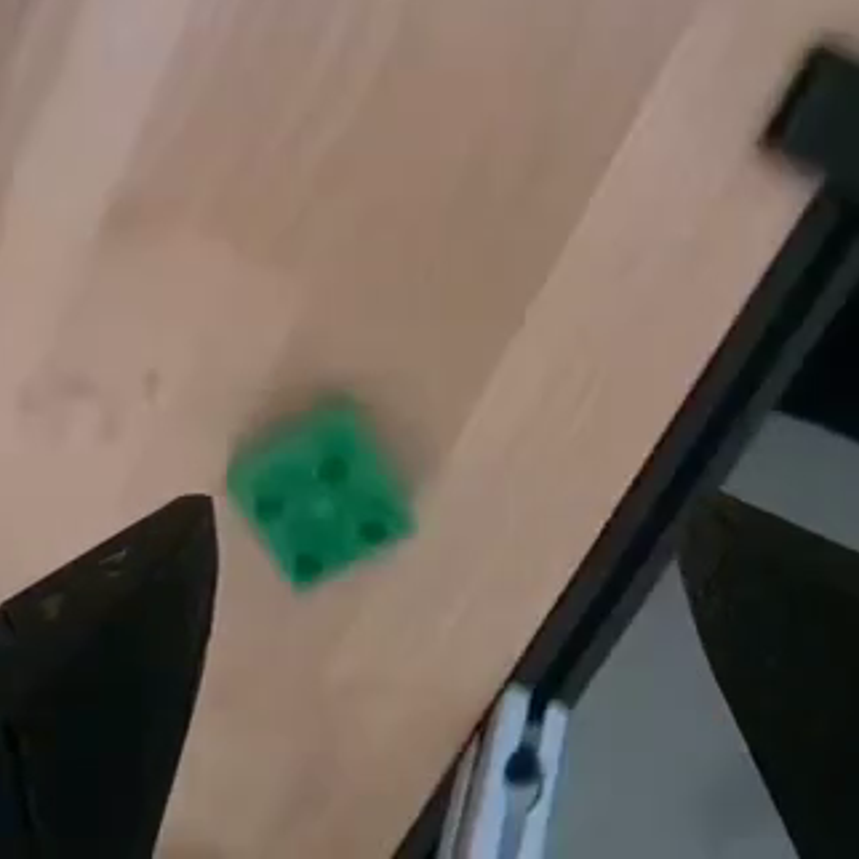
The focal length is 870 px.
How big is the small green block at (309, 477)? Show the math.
Real size ≈ 4.0 cm
Endpoints: (278, 419), (356, 562)
Size in the image = sqrt((356 - 278)^2 + (562 - 419)^2) = 163 px
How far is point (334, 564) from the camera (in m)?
0.195
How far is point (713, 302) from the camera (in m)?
0.204
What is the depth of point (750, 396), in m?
0.211
